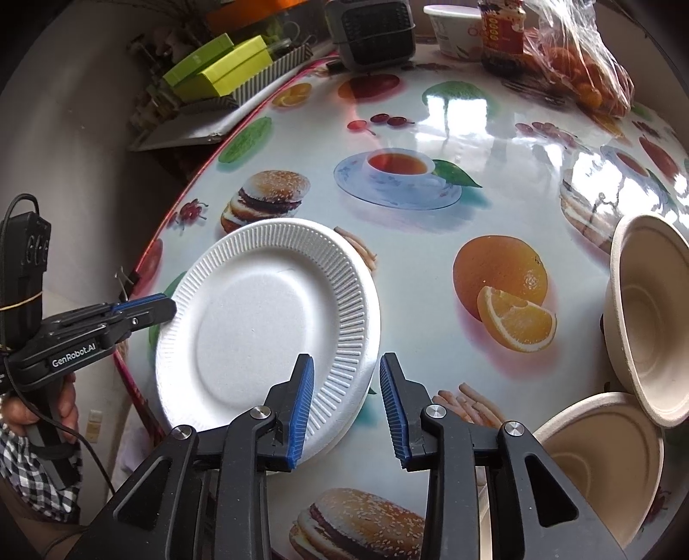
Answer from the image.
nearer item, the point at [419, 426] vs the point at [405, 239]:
the point at [419, 426]
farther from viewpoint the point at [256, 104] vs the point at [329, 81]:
the point at [256, 104]
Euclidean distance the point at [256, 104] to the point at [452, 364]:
518 millimetres
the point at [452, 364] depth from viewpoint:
137 millimetres
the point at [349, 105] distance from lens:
257 millimetres
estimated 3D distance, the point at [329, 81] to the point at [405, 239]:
313 millimetres
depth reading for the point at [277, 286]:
174 millimetres
